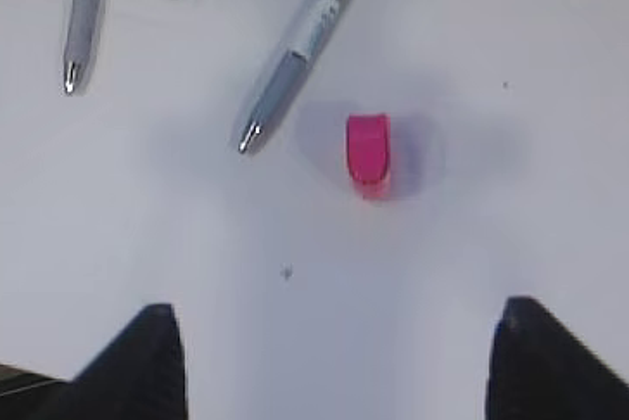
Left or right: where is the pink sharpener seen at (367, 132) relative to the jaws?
I'd say right.
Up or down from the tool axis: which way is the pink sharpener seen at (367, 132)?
The gripper should go down.
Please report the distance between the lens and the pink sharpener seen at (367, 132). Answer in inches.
Depth: 14.7 in.
